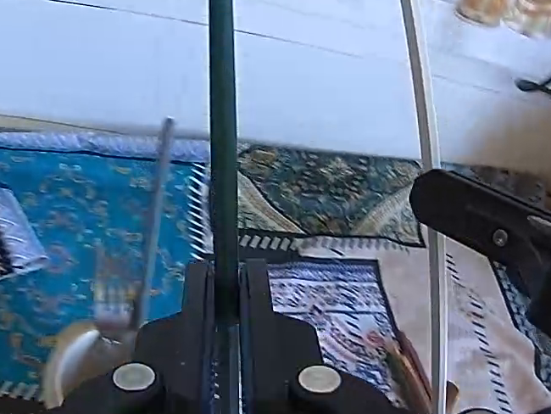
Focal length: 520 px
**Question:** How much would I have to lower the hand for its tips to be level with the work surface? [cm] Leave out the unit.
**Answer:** 25.9

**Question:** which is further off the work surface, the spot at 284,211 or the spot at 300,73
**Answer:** spot at 300,73

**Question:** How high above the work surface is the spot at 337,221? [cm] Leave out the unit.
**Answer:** 0.0

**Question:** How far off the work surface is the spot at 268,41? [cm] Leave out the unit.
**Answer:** 16.4

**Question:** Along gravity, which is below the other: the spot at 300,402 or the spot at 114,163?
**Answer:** spot at 114,163

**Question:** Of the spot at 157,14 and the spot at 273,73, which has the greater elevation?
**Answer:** spot at 157,14

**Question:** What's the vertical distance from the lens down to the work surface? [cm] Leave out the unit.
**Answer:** 36.7

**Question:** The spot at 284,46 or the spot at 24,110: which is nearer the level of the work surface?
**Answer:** spot at 24,110

